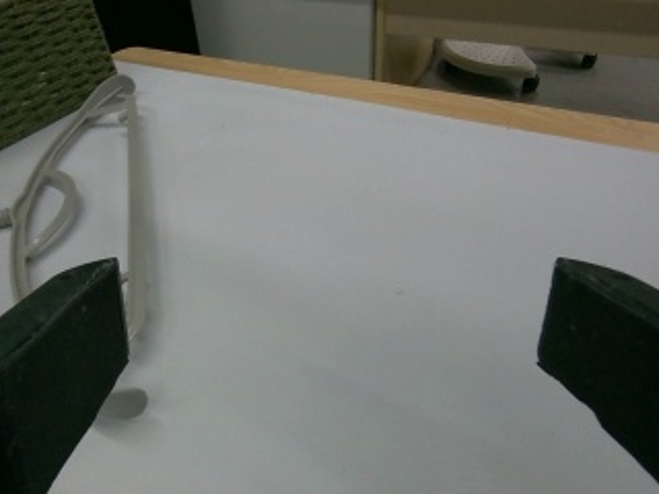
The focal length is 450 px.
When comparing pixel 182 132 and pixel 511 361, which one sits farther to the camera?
pixel 182 132

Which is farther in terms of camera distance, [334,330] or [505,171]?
[505,171]

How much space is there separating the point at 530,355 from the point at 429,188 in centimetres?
15.1

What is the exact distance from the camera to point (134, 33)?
1406 millimetres

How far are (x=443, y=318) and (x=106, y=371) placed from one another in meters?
0.205

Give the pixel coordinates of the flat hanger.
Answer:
(132, 194)

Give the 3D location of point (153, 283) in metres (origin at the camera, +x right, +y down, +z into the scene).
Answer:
(-0.115, 0.024, 0.283)

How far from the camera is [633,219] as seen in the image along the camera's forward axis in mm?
312

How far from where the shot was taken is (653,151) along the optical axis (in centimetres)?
39.1

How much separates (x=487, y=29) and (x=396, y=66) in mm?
357

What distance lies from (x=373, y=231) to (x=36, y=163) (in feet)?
1.077

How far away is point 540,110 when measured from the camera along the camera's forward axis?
45.9 cm

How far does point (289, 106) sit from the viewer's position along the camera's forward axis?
18.08 inches

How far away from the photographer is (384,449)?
0.202 meters

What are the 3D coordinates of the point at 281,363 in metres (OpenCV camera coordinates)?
(-0.026, 0.062, 0.236)

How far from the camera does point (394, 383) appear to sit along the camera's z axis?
0.226 meters

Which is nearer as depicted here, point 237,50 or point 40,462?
point 40,462

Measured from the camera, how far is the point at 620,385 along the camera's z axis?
80 mm
